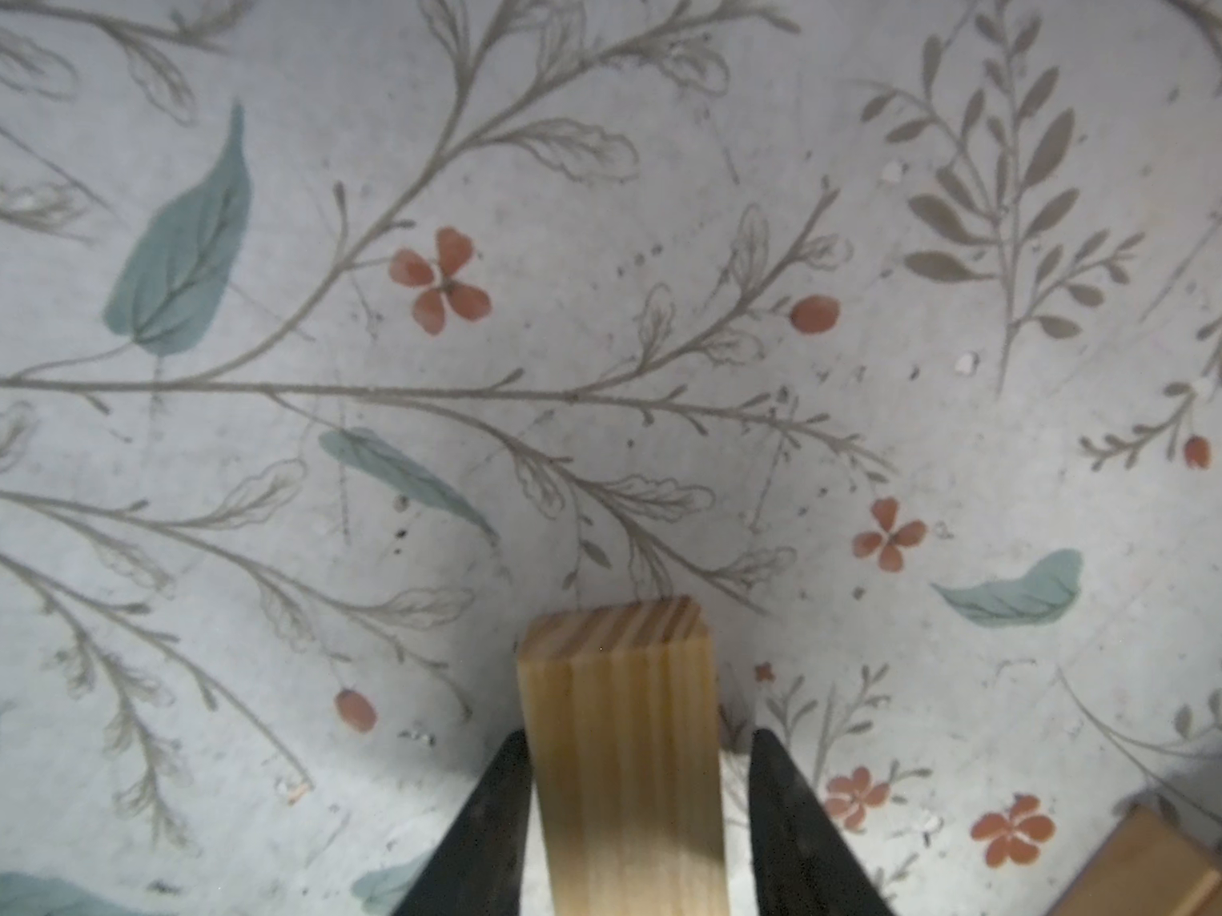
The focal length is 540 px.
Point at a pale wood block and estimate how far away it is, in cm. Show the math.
Pixel: (615, 669)
Edge pixels: (537, 786), (718, 764)
Size in the image = sqrt((718 - 537)^2 + (786 - 764)^2) = 182 px
Real size ≈ 2.8 cm
Depth = focal length * real size / size in the image = 540 * 2.8 / 182 = 8.3 cm
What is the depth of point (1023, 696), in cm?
10.4
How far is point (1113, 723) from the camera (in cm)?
10.7
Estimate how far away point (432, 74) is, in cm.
7.6
